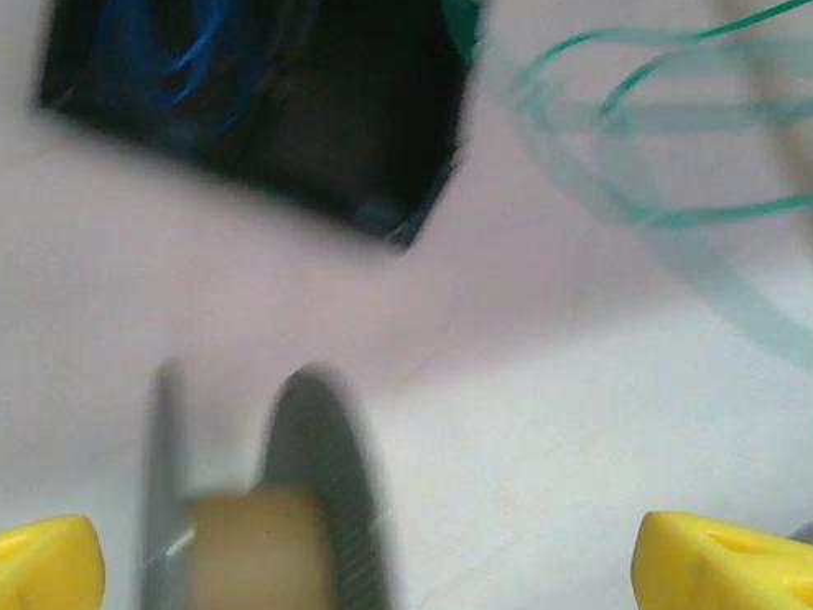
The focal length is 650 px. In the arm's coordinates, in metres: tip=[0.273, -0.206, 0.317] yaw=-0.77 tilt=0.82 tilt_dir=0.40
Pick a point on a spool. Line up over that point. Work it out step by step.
Spool: at (267, 571)
Going straight down, the gripper lands at: (201, 521)
Offset right in the picture ≈ 0.023 m
Offset up in the picture ≈ -0.017 m
Picture right, in the arm's axes = (cos(yaw), sin(yaw)) = (cos(-0.77), sin(-0.77)) = (0.718, -0.696)
Picture up, in the arm's axes = (-sin(yaw), cos(yaw)) = (0.696, 0.718)
Move = offset right * picture right + offset up * picture up = 0.023 * (0.718, -0.696) + (-0.017) * (0.696, 0.718) = (0.005, -0.028) m
Target = tip + move = (0.273, -0.206) + (0.005, -0.028) = (0.278, -0.234) m
Distance to move = sqrt(0.005^2 + (-0.028)^2) = 0.028 m
Lined up to begin with (within 0.02 m)? 0.028 >= 0.02, so no
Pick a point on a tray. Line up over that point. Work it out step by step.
Tray: at (321, 94)
Going straight down, the gripper lands at: (201, 521)
Offset right in the picture ≈ 0.088 m
Offset up in the picture ≈ 0.287 m
Picture right, in the arm's axes = (cos(yaw), sin(yaw)) = (cos(-0.77), sin(-0.77)) = (0.718, -0.696)
Picture up, in the arm's axes = (-sin(yaw), cos(yaw)) = (0.696, 0.718)
Move = offset right * picture right + offset up * picture up = 0.088 * (0.718, -0.696) + 0.287 * (0.696, 0.718) = (0.263, 0.145) m
Target = tip + move = (0.273, -0.206) + (0.263, 0.145) = (0.536, -0.061) m
Distance to move = sqrt(0.263^2 + 0.145^2) = 0.300 m
Lined up to begin with (within 0.02 m)? 0.300 >= 0.02, so no
